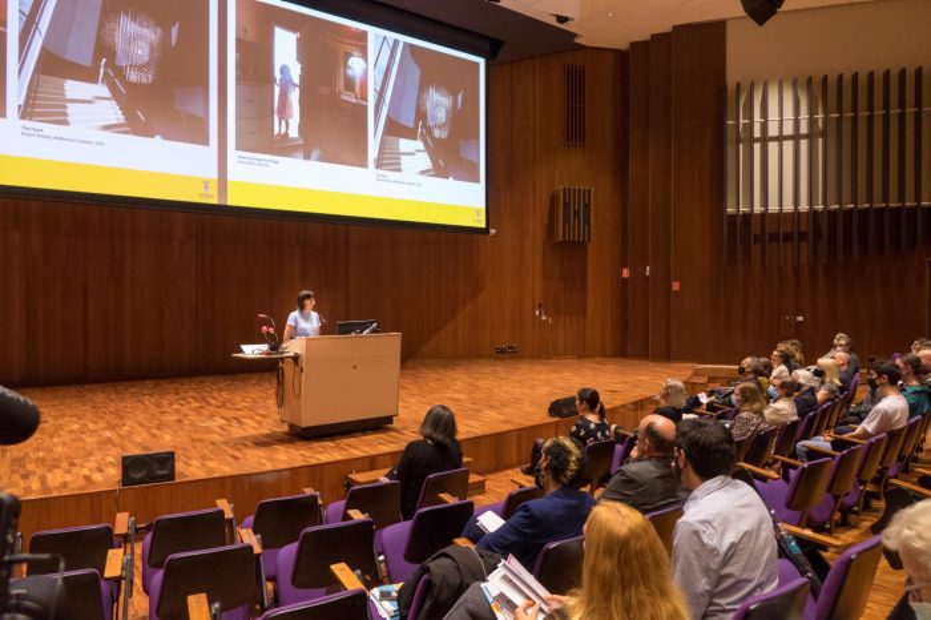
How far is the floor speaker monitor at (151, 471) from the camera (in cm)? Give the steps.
Edges: (120, 471), (175, 466)
Real size: about 31.0 cm
Apparent size = sqrt((175 - 120)^2 + (471 - 466)^2) = 55 px
Focal length: about 700 px
Distance = focal length * real size / apparent size = 700 * 31.0 / 55 = 394.5 cm
